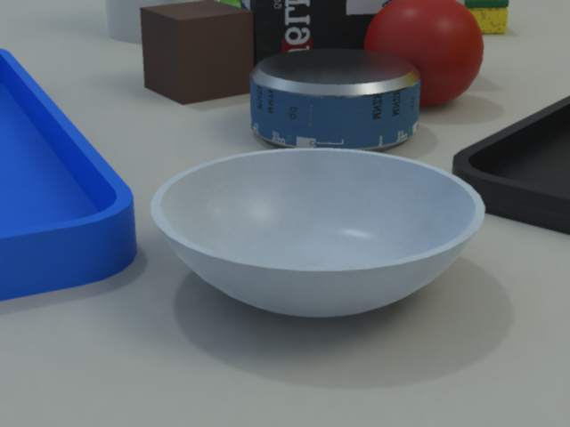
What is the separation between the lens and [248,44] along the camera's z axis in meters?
0.550

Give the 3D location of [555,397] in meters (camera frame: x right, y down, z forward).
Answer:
(0.075, 0.051, 0.263)

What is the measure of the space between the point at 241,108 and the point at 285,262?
211mm

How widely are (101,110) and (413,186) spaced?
236 millimetres

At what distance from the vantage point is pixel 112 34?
702mm

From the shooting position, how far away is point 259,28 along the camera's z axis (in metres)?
0.547

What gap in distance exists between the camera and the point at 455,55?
50.0 centimetres

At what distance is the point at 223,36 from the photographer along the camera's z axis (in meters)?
0.538

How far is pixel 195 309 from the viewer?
31.2 cm

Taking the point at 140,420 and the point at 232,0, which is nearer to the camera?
the point at 140,420

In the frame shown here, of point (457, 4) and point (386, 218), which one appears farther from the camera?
point (457, 4)

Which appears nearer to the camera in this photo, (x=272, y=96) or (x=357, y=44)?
(x=272, y=96)

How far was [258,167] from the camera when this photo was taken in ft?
1.188

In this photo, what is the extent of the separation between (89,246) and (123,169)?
0.118 metres

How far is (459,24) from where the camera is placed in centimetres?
50.1

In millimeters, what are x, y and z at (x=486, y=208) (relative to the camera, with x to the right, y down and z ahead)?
(82, -2, 387)

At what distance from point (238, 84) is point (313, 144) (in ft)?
0.394
